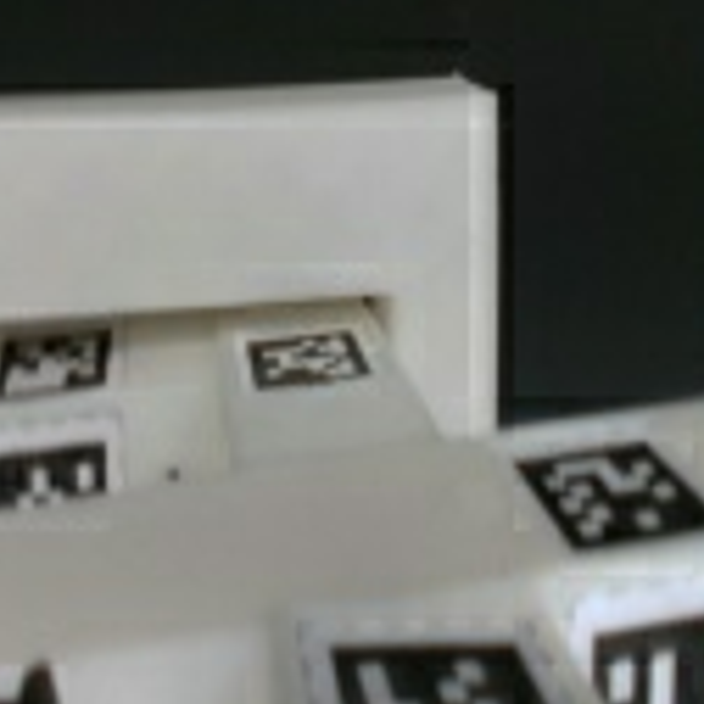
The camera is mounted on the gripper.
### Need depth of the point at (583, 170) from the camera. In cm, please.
About 19.1 cm.

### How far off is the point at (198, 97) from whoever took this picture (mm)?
About 165 mm.

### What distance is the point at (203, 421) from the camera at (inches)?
About 6.1 in.

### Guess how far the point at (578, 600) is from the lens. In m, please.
About 0.098 m.

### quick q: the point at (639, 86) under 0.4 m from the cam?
Yes.

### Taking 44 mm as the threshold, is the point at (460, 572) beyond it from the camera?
Yes.

